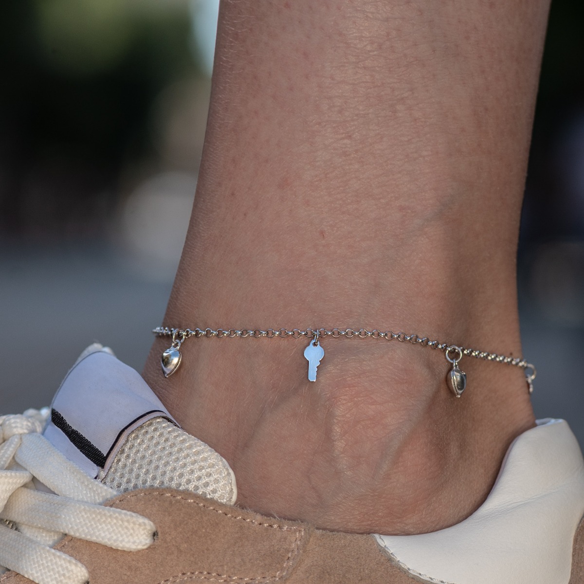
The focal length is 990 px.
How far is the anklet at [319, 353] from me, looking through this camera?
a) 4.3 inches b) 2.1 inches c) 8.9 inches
c
